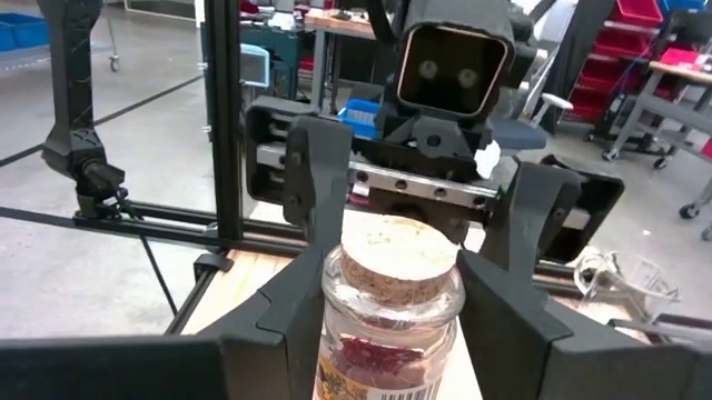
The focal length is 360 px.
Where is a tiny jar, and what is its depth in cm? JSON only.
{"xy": [392, 285], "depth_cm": 8.1}
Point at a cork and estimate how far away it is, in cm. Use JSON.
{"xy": [398, 255], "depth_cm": 8.6}
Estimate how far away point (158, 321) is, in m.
1.381
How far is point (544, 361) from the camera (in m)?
0.062
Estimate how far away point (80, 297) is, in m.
1.425
